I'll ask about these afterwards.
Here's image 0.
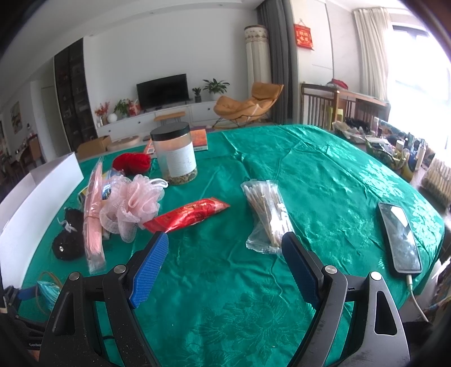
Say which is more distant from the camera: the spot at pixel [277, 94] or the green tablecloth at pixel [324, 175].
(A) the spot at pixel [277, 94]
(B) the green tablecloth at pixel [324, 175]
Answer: A
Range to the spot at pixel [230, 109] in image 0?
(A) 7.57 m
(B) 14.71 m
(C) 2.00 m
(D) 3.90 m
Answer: C
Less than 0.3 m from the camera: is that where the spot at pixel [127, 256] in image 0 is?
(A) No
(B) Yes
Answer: B
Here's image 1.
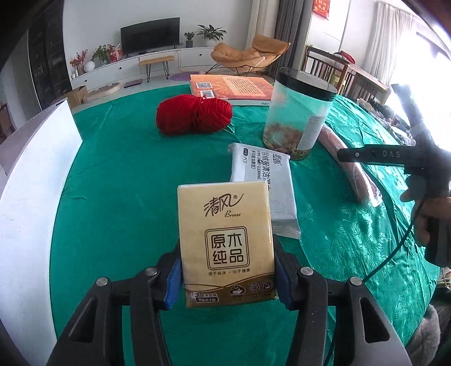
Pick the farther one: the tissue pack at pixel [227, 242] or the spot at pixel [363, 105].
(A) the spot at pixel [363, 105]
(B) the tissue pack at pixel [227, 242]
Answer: A
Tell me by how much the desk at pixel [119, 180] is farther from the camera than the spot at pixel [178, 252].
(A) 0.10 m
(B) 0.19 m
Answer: A
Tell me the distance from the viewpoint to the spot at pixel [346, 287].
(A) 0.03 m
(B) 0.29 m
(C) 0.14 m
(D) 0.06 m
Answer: D
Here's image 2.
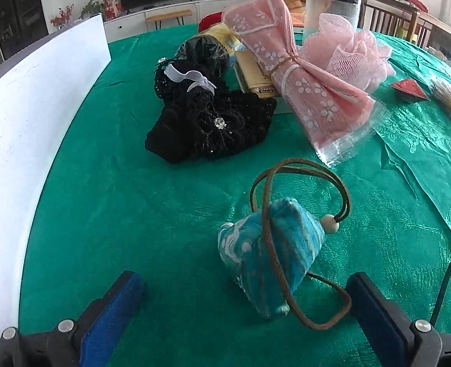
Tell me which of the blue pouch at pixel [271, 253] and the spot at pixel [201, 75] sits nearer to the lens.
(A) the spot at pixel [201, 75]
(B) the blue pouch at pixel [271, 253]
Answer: B
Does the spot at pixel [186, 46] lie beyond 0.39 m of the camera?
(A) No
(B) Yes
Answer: A
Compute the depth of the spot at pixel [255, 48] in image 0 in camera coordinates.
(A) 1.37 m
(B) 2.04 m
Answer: B
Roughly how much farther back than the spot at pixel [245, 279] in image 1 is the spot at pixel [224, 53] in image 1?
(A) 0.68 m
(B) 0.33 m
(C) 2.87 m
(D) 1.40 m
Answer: D
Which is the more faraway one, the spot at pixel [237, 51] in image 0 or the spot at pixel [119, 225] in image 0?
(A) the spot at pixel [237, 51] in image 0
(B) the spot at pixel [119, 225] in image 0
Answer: A
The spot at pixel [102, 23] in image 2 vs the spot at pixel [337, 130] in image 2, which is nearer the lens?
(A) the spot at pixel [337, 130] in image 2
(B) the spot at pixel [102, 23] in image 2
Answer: A
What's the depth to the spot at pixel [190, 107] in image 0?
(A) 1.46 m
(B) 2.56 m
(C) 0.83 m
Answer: B
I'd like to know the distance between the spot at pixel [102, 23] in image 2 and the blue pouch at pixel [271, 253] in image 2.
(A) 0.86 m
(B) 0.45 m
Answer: B
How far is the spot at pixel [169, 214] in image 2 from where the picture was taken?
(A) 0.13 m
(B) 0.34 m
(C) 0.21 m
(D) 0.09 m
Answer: A
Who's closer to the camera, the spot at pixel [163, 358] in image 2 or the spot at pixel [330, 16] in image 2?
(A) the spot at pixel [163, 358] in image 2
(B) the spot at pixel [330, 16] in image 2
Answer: A
